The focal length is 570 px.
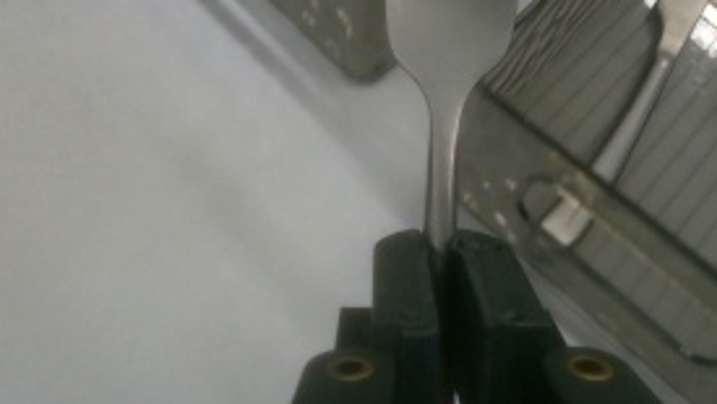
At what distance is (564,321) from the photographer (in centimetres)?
21.6

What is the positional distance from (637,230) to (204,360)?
6.05 inches

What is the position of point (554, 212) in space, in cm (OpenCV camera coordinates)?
(6.4, 0.4, 18.3)

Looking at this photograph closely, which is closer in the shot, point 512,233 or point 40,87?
point 512,233

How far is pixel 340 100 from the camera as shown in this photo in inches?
9.87

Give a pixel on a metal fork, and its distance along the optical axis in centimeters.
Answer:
(449, 3), 9.4 centimeters

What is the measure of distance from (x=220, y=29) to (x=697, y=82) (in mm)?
222

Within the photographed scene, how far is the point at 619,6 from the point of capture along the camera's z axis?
273 mm

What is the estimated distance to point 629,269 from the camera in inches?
6.82

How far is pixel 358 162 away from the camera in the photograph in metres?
0.24

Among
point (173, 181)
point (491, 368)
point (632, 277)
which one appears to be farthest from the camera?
point (173, 181)

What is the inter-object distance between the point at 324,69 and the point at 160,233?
0.10 m

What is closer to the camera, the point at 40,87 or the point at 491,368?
the point at 491,368

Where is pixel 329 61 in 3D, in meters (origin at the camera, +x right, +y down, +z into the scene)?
(-0.012, -0.062, 0.258)

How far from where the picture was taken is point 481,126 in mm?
180

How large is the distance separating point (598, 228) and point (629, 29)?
14.6 cm

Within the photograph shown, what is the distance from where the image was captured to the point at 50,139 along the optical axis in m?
0.24

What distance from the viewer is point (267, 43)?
0.26m
